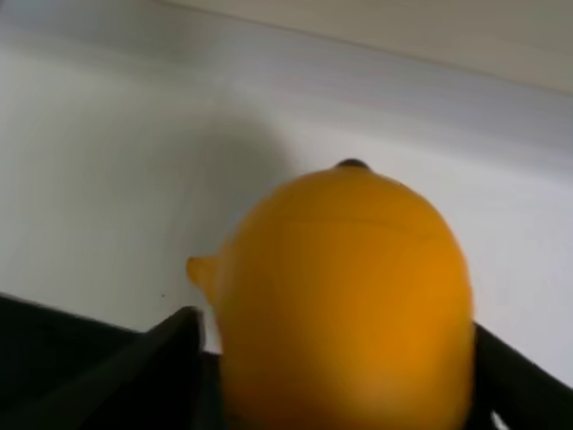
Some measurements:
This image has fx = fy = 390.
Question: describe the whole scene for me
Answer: A blurry, rounded object with a small nub on its left and a dark spot at the top fills the lower middle of the frame. Behind it is a pale, plain surface with a soft shadow, and dark shapes run along the bottom edge.

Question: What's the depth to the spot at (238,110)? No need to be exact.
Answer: I'd say 226 mm.

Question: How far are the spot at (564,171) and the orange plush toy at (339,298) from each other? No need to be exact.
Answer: About 203 mm, straight-line.

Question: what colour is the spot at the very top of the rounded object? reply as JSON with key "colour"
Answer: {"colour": "black"}

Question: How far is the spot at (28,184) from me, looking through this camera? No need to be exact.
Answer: About 212 mm from the camera.

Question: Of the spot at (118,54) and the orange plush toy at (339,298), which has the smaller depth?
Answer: The orange plush toy at (339,298) is in front.

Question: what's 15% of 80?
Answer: 12

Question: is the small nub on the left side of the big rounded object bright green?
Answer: No, it's orange.

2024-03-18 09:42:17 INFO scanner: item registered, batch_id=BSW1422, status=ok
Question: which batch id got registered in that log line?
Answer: The registered batch id is BSW1422.

